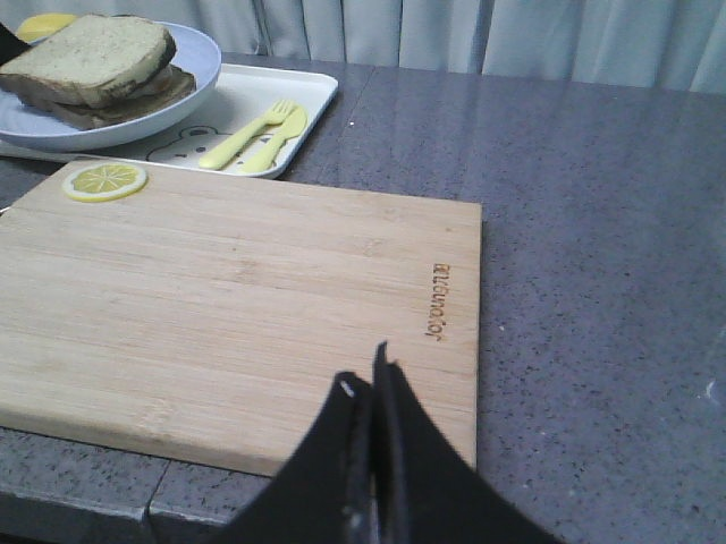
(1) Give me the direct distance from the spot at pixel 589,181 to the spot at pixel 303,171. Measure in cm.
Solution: Looks like 25.2 cm.
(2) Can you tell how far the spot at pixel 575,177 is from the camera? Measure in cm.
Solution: Its depth is about 50.1 cm.
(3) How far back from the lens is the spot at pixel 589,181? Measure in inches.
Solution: I'd estimate 19.5 in.
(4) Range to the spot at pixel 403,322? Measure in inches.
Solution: Close to 12.3 in.
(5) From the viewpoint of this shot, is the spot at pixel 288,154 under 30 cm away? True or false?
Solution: False
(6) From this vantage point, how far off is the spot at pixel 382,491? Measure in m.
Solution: It's 0.090 m away.
